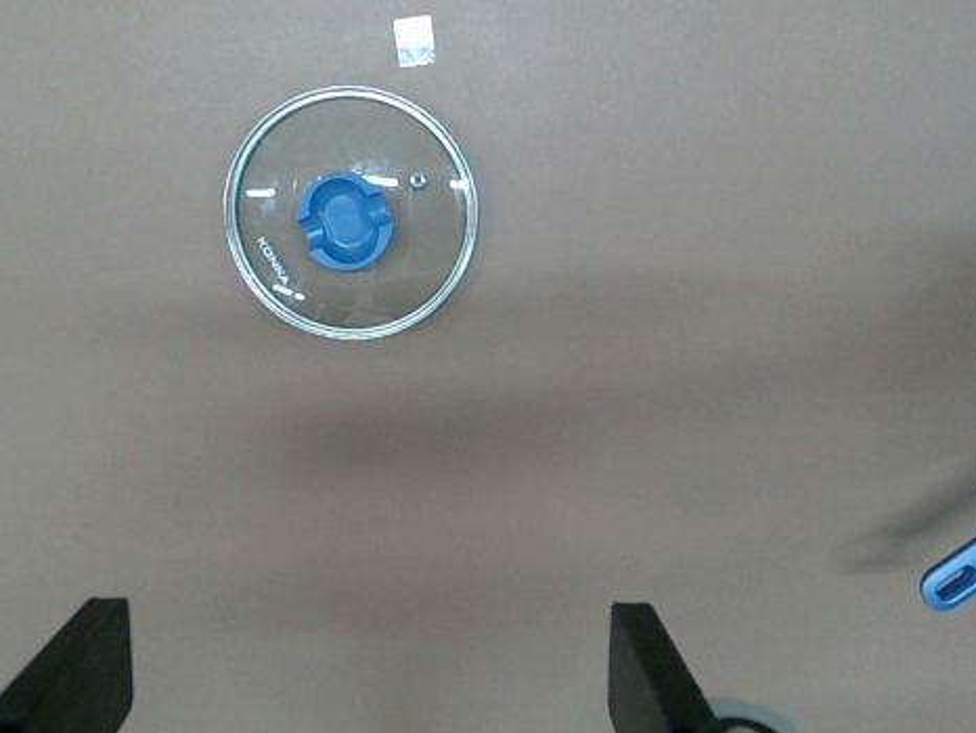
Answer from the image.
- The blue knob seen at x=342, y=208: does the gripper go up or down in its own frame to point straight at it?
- up
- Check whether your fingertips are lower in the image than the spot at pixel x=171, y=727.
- no
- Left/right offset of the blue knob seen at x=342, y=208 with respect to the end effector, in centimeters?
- 4.2 centimeters to the left
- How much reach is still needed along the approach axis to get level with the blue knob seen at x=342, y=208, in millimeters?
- 348 millimeters
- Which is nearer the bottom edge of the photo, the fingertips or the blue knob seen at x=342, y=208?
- the fingertips
